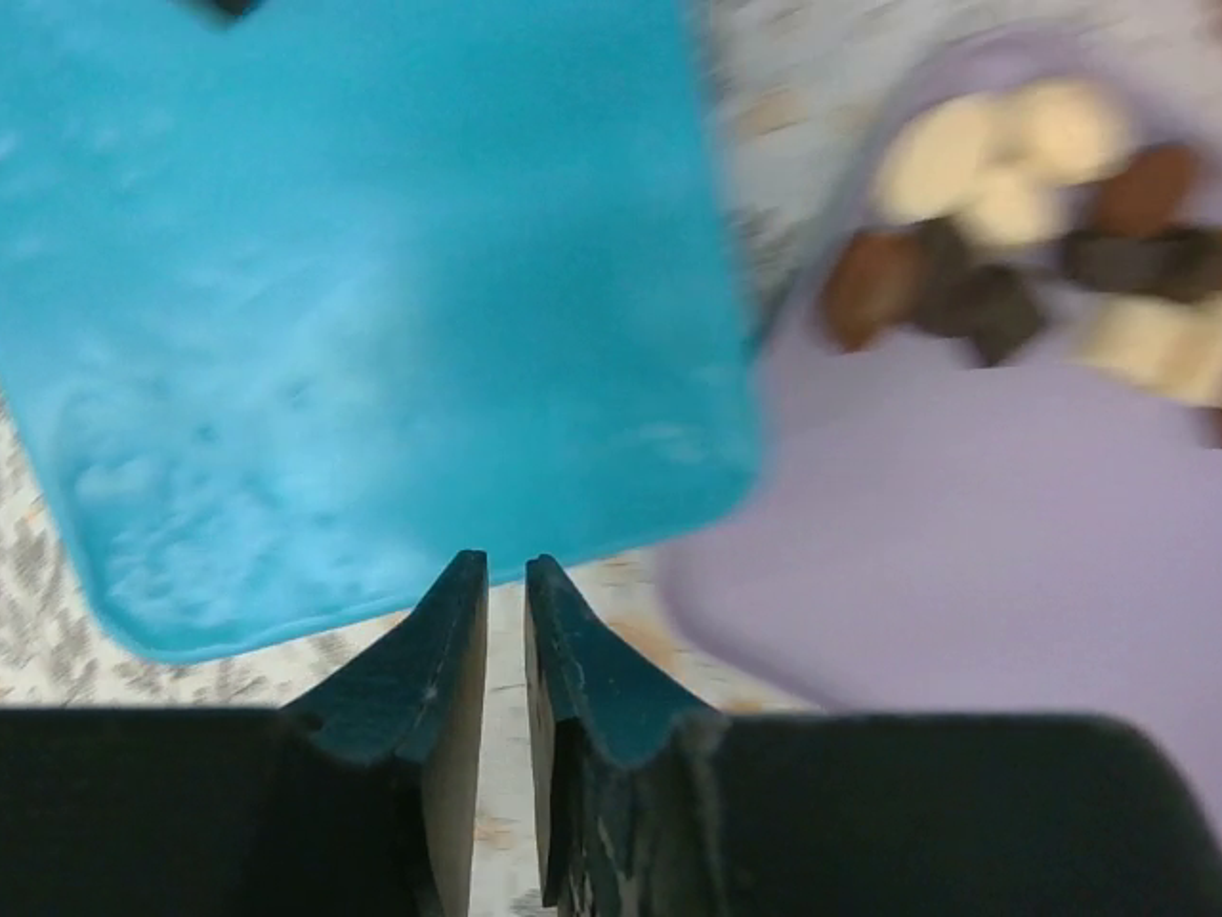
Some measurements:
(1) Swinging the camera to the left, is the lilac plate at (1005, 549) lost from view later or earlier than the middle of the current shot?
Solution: Earlier.
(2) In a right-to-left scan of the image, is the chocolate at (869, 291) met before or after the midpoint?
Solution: Before.
